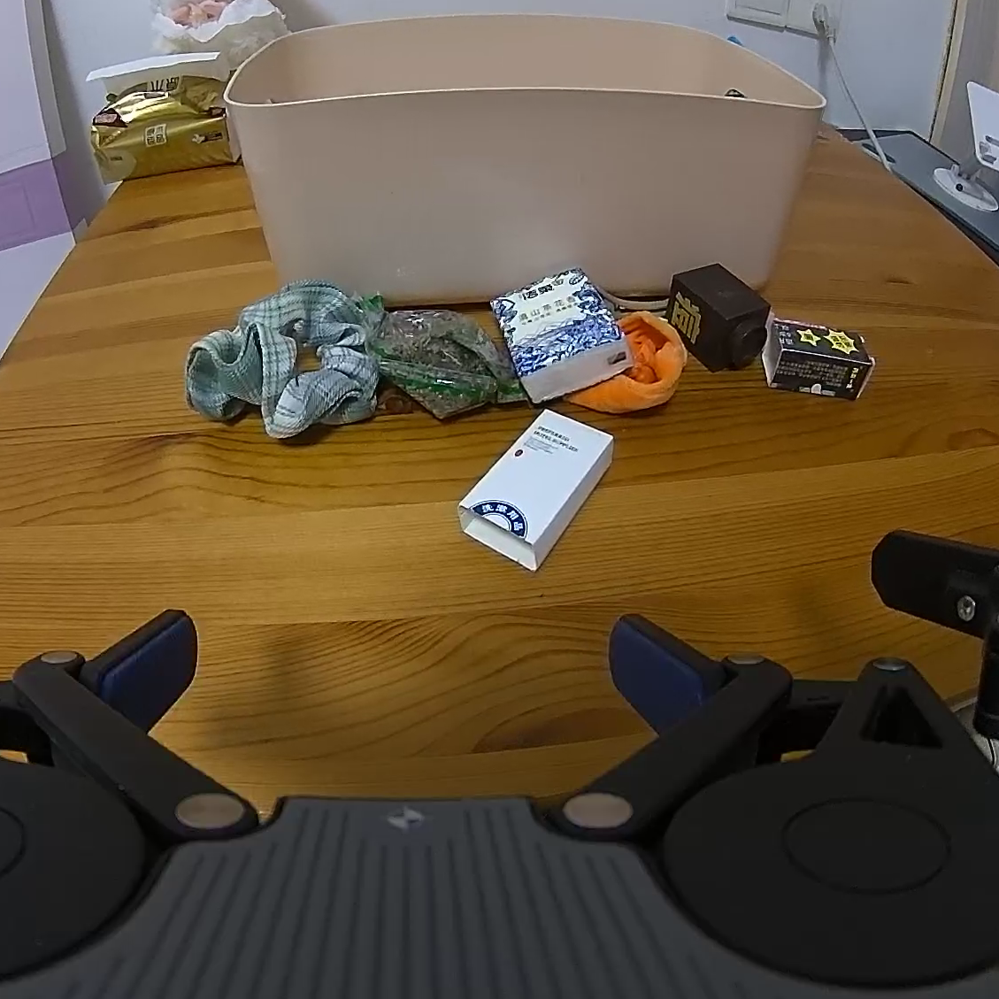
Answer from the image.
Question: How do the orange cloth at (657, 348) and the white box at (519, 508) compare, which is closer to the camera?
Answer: white box

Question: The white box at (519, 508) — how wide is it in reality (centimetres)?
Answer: 3.4

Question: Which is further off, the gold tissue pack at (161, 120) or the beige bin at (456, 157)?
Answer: gold tissue pack

